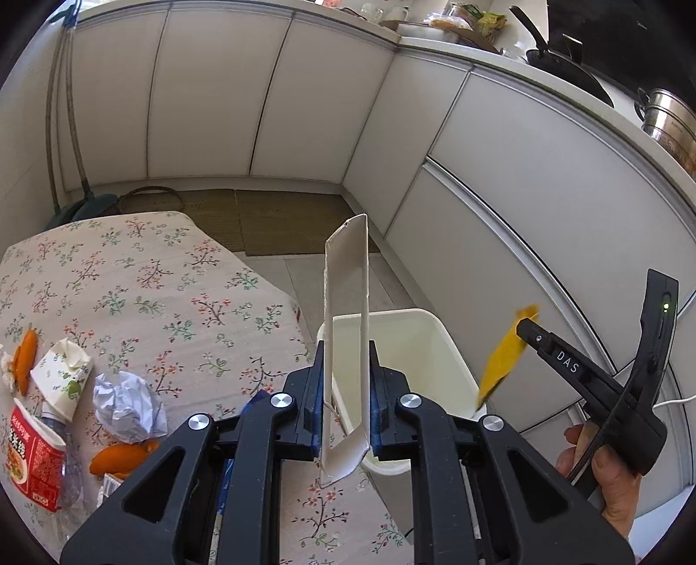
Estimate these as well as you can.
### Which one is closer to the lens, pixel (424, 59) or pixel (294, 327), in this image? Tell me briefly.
Looks like pixel (294, 327).

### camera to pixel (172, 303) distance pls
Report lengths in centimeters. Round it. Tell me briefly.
It's 30 cm away.

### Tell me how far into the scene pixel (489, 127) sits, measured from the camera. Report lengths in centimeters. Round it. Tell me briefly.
The camera is 51 cm from pixel (489, 127).

